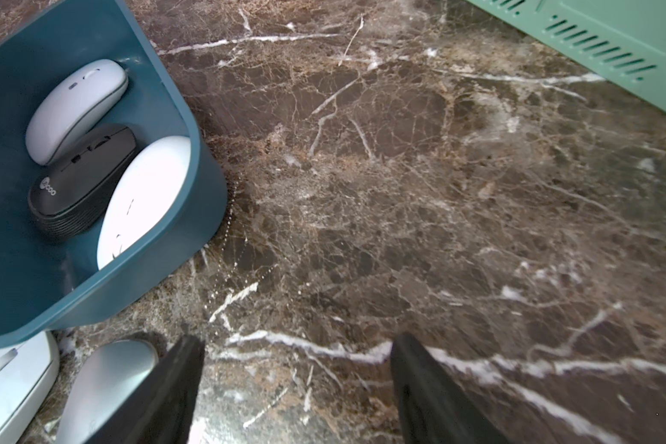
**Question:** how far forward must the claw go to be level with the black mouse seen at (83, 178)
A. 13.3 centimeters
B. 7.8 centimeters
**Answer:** A. 13.3 centimeters

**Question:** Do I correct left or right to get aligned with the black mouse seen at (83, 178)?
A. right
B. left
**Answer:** B. left

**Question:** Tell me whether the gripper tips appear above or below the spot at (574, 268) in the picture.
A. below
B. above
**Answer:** A. below

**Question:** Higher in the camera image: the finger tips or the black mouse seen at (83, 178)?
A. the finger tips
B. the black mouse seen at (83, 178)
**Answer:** B. the black mouse seen at (83, 178)

